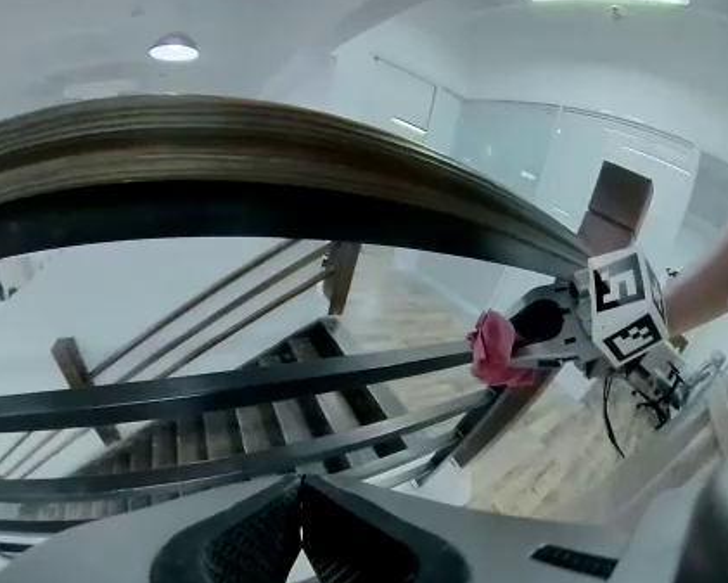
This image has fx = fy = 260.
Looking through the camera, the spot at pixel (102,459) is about 1.326 meters away.
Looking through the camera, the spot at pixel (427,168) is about 0.202 meters away.
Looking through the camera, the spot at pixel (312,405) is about 1.543 meters away.
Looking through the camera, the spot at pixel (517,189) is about 2.792 meters away.
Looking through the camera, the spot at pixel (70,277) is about 1.047 meters away.
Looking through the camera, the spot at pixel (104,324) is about 1.258 meters away.
